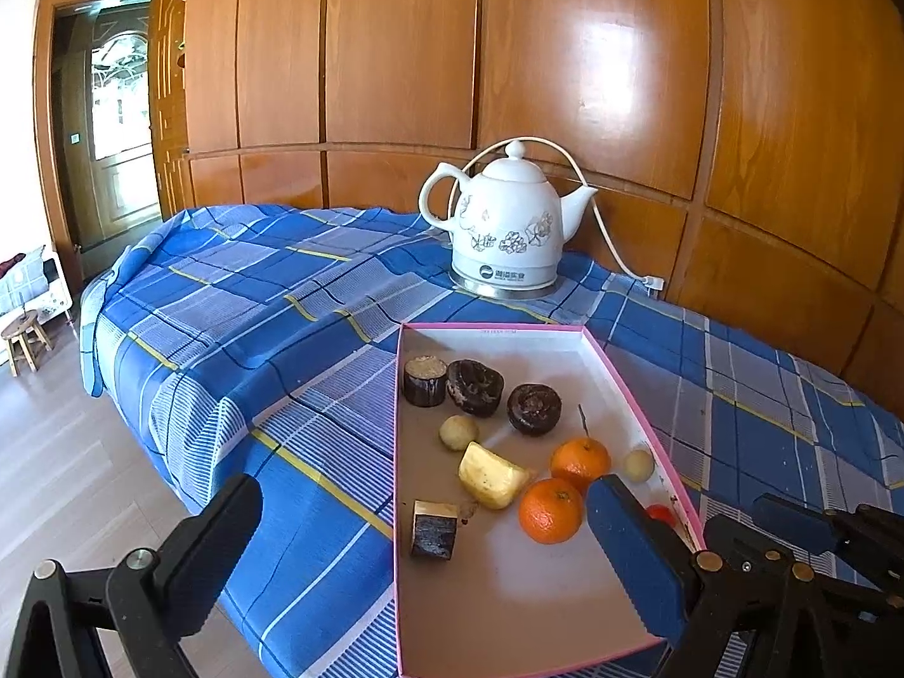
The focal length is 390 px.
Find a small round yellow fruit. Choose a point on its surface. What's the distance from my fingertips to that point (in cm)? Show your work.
Where the fingertips would meet: pixel (422, 462), depth: about 13.1 cm
Small round yellow fruit: pixel (459, 429), depth: about 26.7 cm
Ahead = object depth - fingertip depth = 26.7 - 13.1 = 13.6 cm
Right of the fingertips: about 2.5 cm
Down from the fingertips: about 1.3 cm
Distance = sqrt(ahead^2 + right^2 + down^2) = sqrt(13.6^2 + 2.5^2 + 1.3^2) = 13.9 cm
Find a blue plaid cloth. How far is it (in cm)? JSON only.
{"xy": [241, 338], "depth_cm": 37.6}
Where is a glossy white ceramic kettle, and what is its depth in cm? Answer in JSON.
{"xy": [509, 226], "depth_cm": 43.7}
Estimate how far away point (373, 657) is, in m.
0.16
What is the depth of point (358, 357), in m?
0.38
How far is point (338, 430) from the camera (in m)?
0.29
